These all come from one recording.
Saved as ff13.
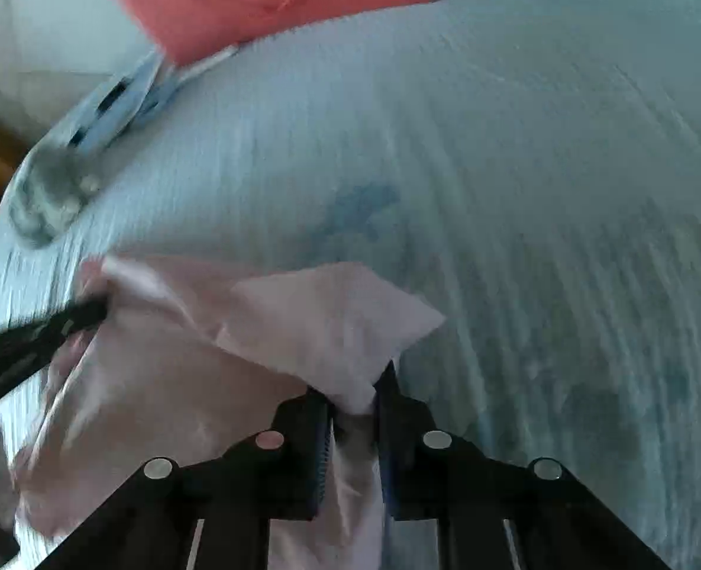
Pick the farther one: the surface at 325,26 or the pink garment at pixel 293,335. the surface at 325,26
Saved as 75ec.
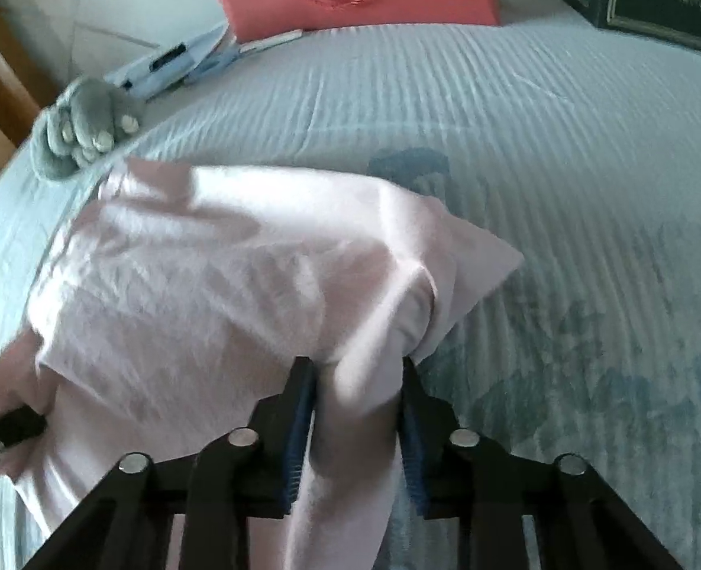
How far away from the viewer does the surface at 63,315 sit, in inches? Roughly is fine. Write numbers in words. six inches
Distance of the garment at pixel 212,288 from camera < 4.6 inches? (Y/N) N
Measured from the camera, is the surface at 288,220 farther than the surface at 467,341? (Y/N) Y
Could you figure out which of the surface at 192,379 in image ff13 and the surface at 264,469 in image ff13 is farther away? the surface at 192,379 in image ff13
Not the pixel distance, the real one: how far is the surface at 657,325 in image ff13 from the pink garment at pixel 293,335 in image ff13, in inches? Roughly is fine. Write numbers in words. six inches
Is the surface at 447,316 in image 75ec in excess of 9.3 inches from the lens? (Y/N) N
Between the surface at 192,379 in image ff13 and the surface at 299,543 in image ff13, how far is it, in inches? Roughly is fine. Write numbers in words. three inches
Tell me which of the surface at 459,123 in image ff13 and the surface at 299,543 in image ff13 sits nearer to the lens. the surface at 299,543 in image ff13
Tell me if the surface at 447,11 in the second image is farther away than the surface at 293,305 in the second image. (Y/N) Y
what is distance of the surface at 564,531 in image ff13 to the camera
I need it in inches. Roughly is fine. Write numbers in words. two inches
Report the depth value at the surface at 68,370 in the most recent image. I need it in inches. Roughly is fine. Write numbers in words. six inches
